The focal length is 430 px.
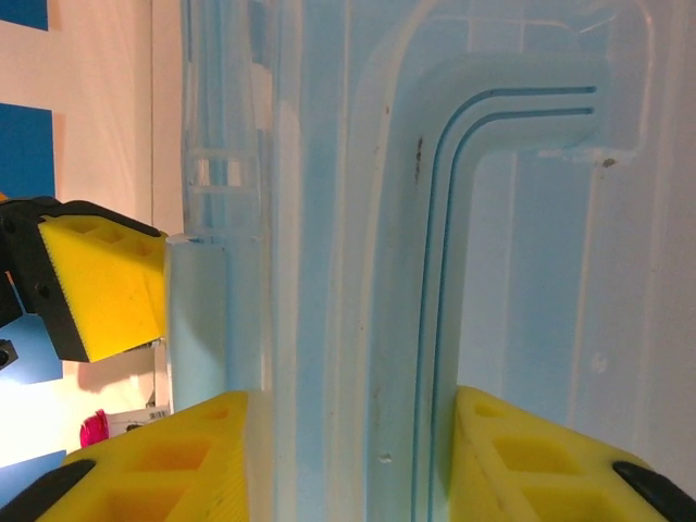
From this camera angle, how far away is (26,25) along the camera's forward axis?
1.929 ft

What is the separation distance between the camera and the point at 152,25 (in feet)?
2.126

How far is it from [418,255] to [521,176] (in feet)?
0.444

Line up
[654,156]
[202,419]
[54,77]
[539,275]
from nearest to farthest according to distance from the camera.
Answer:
[202,419]
[654,156]
[539,275]
[54,77]

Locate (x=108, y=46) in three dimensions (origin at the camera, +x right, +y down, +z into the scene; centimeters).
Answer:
(-36.7, -33.2, 65.3)

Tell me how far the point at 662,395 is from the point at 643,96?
0.370 ft

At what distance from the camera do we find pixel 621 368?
17.0 cm

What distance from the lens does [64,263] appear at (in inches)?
6.23

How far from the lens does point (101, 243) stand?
155 mm

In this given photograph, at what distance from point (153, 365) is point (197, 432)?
31.02 inches

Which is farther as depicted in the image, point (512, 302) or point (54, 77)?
point (54, 77)

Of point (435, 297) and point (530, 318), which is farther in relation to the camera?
point (530, 318)

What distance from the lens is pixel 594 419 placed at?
0.178 m

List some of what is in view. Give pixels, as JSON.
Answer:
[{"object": "glossy clear lid", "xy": [511, 218]}]

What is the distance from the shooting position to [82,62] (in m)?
0.635

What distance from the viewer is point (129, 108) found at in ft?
2.249

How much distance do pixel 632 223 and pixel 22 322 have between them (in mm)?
247

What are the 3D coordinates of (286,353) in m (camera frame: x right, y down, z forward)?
(-0.013, 0.021, 0.096)
